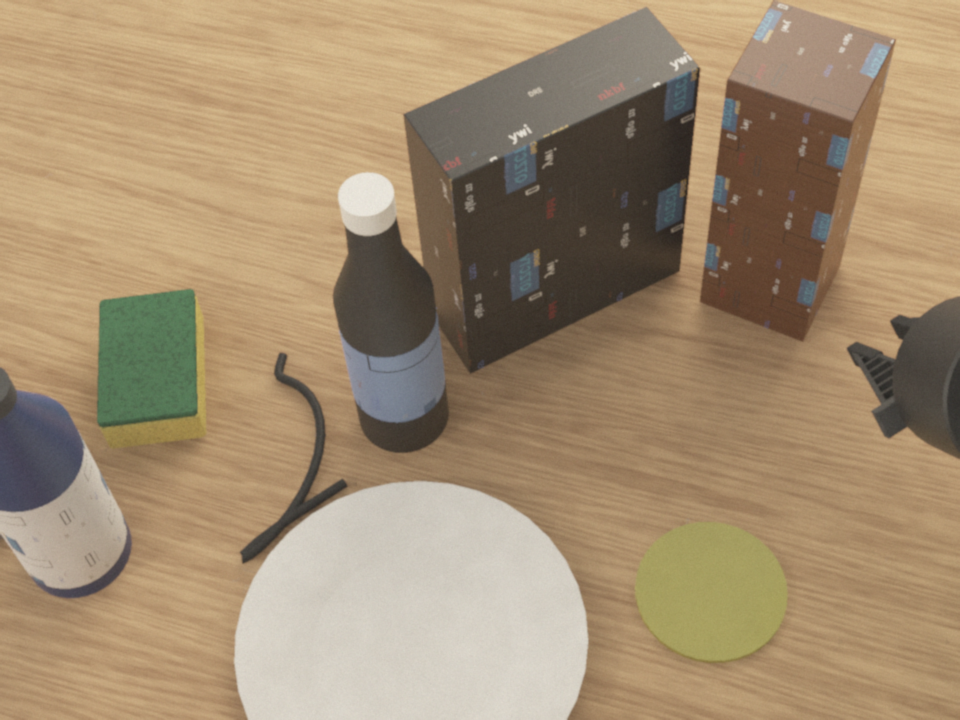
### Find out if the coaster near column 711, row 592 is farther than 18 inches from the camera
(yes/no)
yes

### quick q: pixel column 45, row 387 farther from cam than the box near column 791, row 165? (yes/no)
yes

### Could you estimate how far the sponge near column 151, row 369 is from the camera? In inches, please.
40.1

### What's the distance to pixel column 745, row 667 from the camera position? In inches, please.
36.4

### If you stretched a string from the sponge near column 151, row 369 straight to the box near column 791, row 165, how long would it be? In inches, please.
16.9

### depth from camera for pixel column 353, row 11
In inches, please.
48.7

